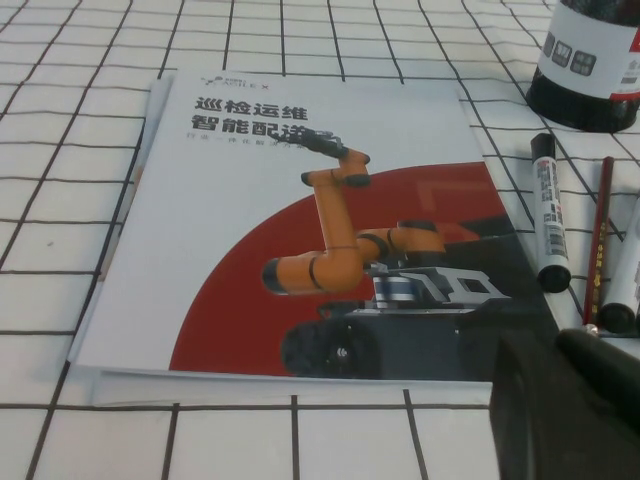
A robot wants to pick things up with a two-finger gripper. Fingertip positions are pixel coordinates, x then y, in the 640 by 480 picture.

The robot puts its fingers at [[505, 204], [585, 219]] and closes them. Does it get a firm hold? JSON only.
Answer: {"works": true}

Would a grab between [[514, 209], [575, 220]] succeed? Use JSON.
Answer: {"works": true}

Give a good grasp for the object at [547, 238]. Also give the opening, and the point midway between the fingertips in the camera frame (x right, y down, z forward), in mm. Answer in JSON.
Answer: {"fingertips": [[514, 199], [575, 210]], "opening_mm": 35, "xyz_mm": [138, -26, 364]}

